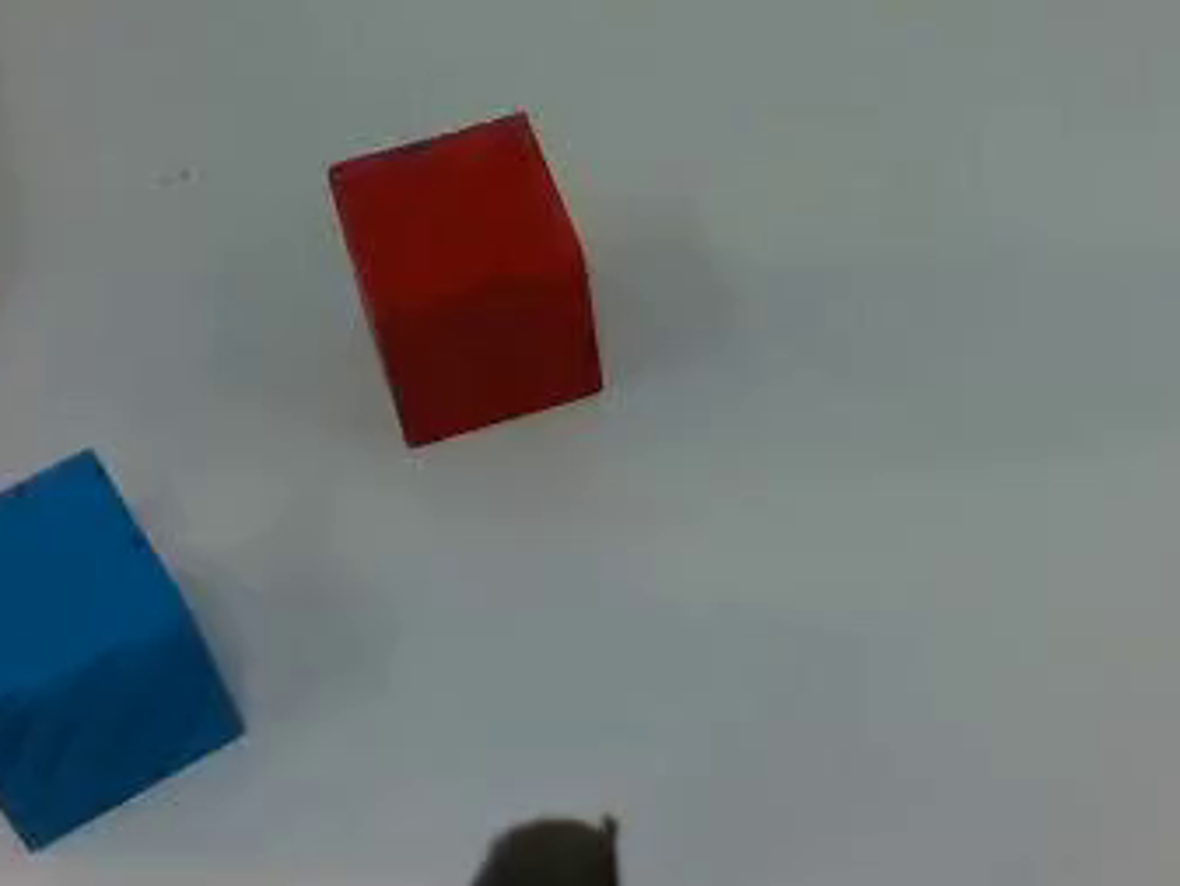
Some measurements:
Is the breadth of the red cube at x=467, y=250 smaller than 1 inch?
Nope.
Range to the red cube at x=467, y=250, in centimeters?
47.2 centimeters.
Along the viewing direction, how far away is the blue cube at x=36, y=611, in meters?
0.418 meters.
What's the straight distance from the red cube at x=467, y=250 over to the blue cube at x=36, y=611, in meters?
0.120 meters.
